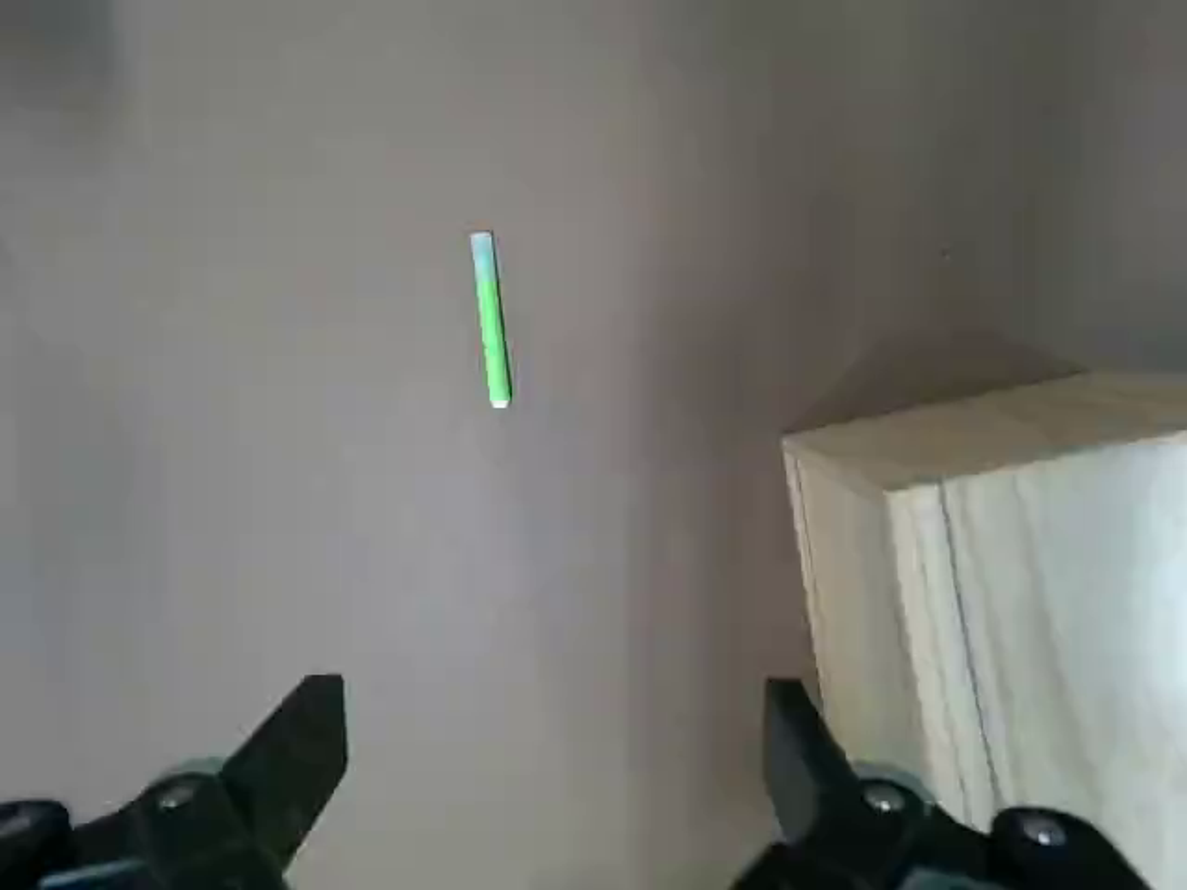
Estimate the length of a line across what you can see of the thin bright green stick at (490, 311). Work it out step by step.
Physical size ≈ 13.4 cm
Edges: (481, 231), (502, 406)
Apparent size = √((502 - 481)² + (406 - 231)²) = 176 px
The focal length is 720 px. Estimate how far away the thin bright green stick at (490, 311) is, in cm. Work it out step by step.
Distance = focal length · physical size / apparent size = 720 · 13.4 / 176 = 54.8 cm
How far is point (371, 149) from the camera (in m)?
0.535
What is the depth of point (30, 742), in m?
0.604
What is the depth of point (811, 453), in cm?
50.4
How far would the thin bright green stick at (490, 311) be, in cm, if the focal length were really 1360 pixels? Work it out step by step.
Distance = focal length · physical size / apparent size = 1360 · 13.4 / 176 = 103.5 cm
